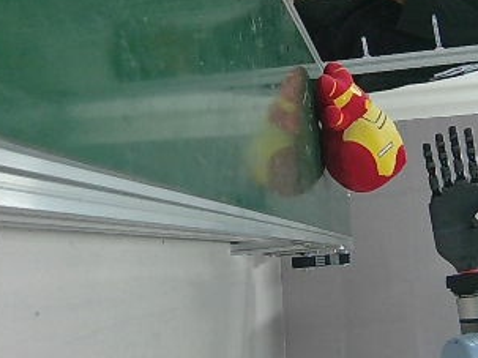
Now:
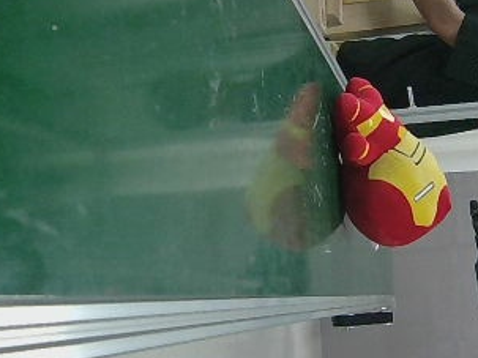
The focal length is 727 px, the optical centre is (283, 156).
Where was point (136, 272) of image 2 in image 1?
[106, 141]
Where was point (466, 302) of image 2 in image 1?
[420, 243]
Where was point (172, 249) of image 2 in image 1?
[139, 131]
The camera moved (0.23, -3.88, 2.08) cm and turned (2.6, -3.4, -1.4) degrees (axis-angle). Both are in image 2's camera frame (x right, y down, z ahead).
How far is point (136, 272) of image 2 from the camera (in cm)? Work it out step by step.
Same point in image 1: (106, 141)
Lens distortion: small
Without the rotation = (106, 141) rotated by (-2.6, 3.4, 1.4) degrees = (151, 170)
Disparity in y = 170 - 272 = -102 px
Pixels from centre = 170 - 156 = 14 px
Depth = (focal length * move down - pixels from centre * move ahead) / disparity = (727 * (-3.88) - 14 * 2.08) / (-102) = (-2820.76 - 29.12) / (-102) = -2849.88 / (-102) = 27.9 cm
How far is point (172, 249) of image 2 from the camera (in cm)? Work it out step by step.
Same point in image 1: (139, 131)
Lens distortion: small
Without the rotation = (139, 131) rotated by (-2.6, 3.4, 1.4) degrees = (184, 161)
Disparity in y = 161 - 249 = -88 px
Pixels from centre = 161 - 156 = 5 px
Depth = (focal length * move down - pixels from centre * move ahead) / disparity = (727 * (-3.88) - 5 * 2.08) / (-88) = (-2820.76 - 10.4) / (-88) = -2831.16 / (-88) = 32.2 cm
